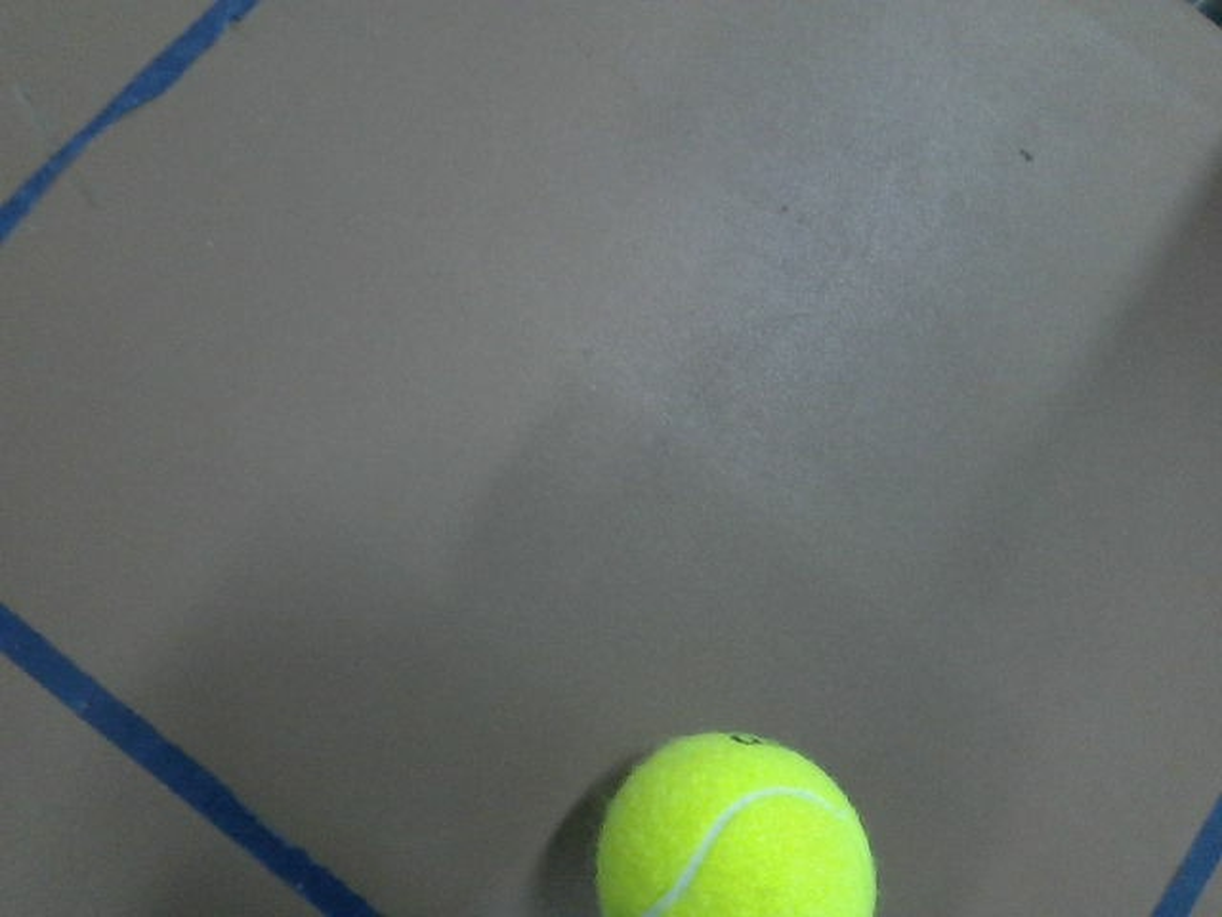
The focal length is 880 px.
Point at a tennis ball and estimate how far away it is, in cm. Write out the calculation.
Pixel: (722, 826)
Opposite edges: (604, 825), (860, 825)
Size in pixels = 860 - 604 = 256 px
Physical size: about 6.3 cm
Depth = focal length * physical size / size in pixels = 880 * 6.3 / 256 = 21.7 cm
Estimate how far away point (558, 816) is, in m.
0.255
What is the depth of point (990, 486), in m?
0.282
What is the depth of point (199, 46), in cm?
27.5
